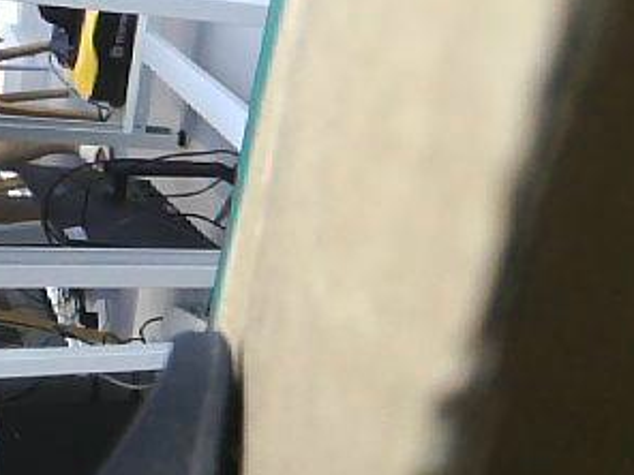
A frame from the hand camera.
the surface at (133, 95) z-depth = 9.1ft.
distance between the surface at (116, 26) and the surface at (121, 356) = 3.7ft.
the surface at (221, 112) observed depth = 7.6ft.
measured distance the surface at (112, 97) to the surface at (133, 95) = 0.9ft.
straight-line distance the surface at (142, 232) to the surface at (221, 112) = 1.1ft.
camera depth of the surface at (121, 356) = 7.4ft.
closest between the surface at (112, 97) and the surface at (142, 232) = The surface at (142, 232).
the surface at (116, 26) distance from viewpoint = 9.8ft.
